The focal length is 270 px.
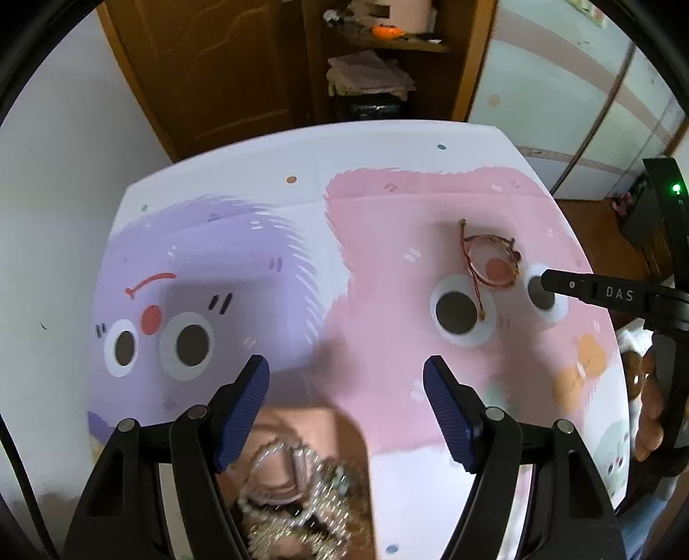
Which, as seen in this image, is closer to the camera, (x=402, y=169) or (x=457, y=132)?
(x=402, y=169)

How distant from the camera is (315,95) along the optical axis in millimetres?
1046

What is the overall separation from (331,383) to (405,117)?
104.3 cm

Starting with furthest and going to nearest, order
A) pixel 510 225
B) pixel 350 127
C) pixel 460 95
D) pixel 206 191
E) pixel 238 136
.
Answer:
pixel 238 136, pixel 460 95, pixel 350 127, pixel 206 191, pixel 510 225

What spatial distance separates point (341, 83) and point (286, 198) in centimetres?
84.0

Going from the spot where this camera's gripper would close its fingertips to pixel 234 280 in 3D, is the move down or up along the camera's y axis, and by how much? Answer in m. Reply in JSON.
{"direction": "up", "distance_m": 0.046}

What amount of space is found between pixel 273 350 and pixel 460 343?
6.41 inches

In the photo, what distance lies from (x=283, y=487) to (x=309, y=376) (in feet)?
0.33

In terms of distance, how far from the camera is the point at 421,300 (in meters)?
0.23

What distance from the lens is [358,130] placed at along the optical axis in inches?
13.09

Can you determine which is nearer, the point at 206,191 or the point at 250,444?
the point at 250,444

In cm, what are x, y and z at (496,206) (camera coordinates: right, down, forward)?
(18.9, -10.6, 27.5)

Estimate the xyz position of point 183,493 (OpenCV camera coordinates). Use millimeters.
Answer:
(-38, 48, 41)

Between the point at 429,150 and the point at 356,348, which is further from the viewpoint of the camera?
the point at 429,150

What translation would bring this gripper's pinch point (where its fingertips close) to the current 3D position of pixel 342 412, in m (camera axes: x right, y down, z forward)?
(0.000, 0.060, 0.065)

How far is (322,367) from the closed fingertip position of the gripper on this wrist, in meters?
0.09

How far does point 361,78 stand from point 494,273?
0.94 metres

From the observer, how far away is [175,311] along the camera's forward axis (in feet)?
0.77

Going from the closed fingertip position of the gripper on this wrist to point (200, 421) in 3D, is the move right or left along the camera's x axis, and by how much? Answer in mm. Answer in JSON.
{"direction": "left", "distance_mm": 45}

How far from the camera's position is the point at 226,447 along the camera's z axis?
0.07 m

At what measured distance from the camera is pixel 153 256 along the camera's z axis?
26.2 cm

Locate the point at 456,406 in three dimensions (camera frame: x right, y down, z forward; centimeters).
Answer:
(3.9, 3.9, 7.9)

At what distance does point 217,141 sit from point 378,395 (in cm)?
152.9

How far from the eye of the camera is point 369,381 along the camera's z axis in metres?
0.20

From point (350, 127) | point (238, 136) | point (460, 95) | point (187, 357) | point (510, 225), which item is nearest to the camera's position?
point (187, 357)

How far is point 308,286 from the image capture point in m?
0.24

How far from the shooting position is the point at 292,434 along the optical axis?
186 millimetres
